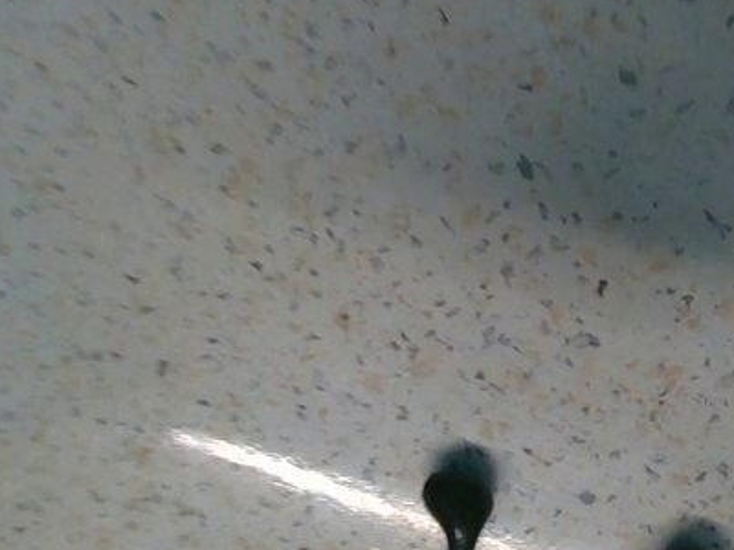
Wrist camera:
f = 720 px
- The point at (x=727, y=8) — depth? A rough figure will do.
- ~13 centimetres
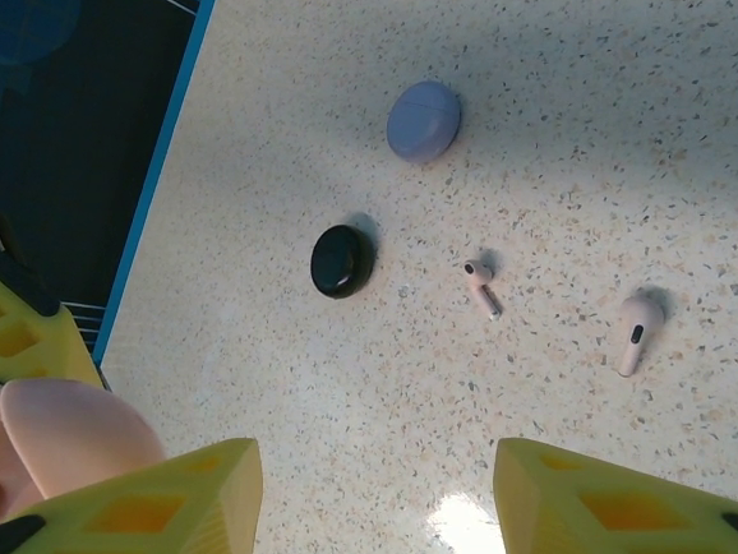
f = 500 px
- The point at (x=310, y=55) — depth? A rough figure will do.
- ~43 centimetres
